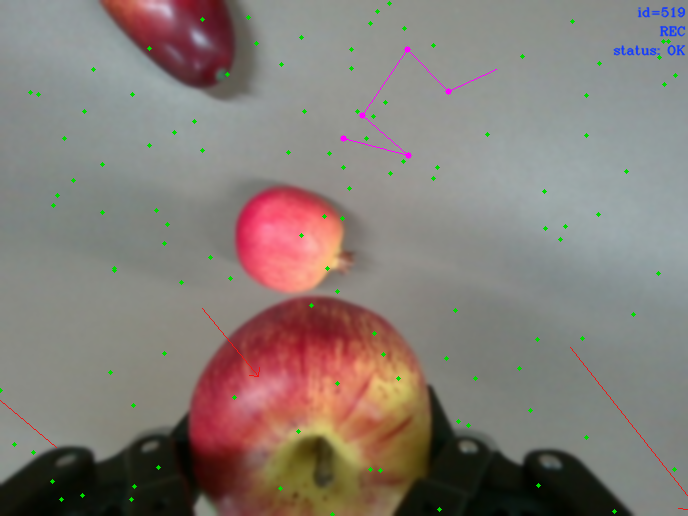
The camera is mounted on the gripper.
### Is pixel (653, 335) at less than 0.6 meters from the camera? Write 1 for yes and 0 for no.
1

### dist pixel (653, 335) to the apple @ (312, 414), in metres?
0.38

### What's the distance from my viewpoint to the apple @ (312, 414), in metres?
0.11

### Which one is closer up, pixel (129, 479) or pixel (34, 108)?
pixel (129, 479)

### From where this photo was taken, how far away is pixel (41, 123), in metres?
0.33

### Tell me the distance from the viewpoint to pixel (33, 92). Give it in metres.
0.32

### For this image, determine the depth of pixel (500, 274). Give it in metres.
0.35

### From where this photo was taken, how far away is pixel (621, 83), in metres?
0.32

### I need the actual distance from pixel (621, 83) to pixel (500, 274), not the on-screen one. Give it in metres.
0.17

